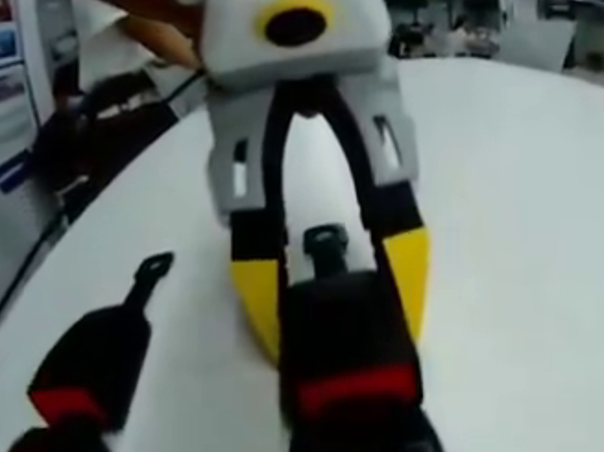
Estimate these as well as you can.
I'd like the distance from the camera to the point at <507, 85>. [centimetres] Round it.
77 centimetres
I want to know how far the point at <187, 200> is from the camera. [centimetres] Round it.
39 centimetres
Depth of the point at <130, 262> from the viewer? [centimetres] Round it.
29 centimetres
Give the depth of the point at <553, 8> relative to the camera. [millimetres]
4261 millimetres
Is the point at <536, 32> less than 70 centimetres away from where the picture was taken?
no
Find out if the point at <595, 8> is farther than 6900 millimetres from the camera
no
